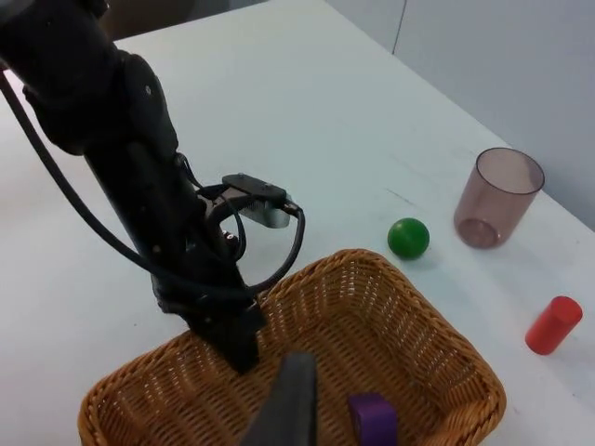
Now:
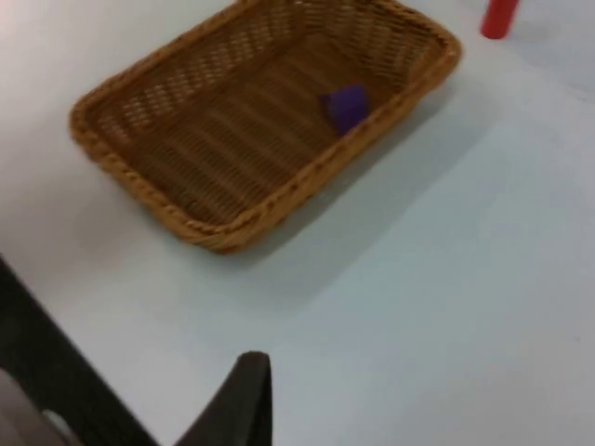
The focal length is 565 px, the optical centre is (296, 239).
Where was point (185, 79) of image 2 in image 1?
[213, 356]
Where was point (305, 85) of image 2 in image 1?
[335, 376]
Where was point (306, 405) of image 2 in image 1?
out of view
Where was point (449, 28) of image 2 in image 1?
[494, 328]
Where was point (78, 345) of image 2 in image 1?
out of view
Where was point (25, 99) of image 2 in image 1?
[47, 331]
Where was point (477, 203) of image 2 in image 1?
out of view
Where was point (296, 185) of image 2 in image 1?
out of view
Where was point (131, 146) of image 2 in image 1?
[140, 425]
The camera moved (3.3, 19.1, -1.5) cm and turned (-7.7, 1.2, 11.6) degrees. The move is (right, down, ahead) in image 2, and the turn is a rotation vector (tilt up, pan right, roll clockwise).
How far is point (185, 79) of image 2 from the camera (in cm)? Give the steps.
In image 1: (213, 356)
Lens distortion: small
With the camera's turn undone = (213, 356) rotated by (7.7, -1.2, -11.6) degrees = (220, 294)
Shift in y = 294 − 79 = 215 px
Pixels from centre = 294 − 239 = 55 px
Depth = (focal length × move down − pixels from centre × move ahead) ÷ shift = (565 × 19.1 − 55 × (-1.5)) ÷ 215 = (10791.5 − (-82.5)) ÷ 215 = 10874 ÷ 215 = 50.6 cm
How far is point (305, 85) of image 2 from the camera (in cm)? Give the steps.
In image 1: (335, 376)
Lens distortion: small
With the camera's turn undone = (335, 376) rotated by (7.7, -1.2, -11.6) degrees = (341, 289)
Shift in y = 289 − 85 = 204 px
Pixels from centre = 289 − 239 = 50 px
Depth = (focal length × move down − pixels from centre × move ahead) ÷ shift = (565 × 19.1 − 50 × (-1.5)) ÷ 204 = (10791.5 − (-75)) ÷ 204 = 10866.5 ÷ 204 = 53.3 cm
